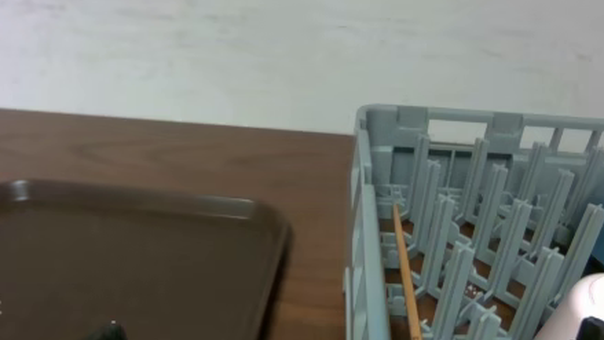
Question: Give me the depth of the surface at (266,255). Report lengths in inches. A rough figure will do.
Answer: 15 in.

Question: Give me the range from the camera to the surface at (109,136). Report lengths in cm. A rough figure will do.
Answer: 60 cm.

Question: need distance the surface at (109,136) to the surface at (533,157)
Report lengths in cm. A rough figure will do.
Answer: 50 cm.

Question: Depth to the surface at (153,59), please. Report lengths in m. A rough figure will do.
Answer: 0.61 m.

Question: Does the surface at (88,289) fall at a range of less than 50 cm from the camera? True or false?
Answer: True.

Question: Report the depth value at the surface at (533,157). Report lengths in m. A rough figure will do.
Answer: 0.41 m.

